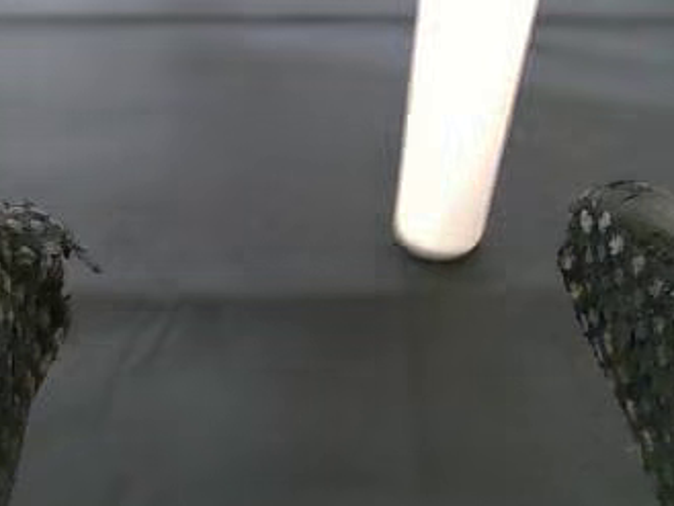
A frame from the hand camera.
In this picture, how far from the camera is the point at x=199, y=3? 15.4 inches
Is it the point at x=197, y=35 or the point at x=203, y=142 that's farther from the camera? the point at x=197, y=35
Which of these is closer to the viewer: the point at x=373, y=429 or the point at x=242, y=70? the point at x=373, y=429
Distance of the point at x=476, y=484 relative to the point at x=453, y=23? 4.1 inches
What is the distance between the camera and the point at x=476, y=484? 7.2 inches
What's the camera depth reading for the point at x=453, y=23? 7.8 inches
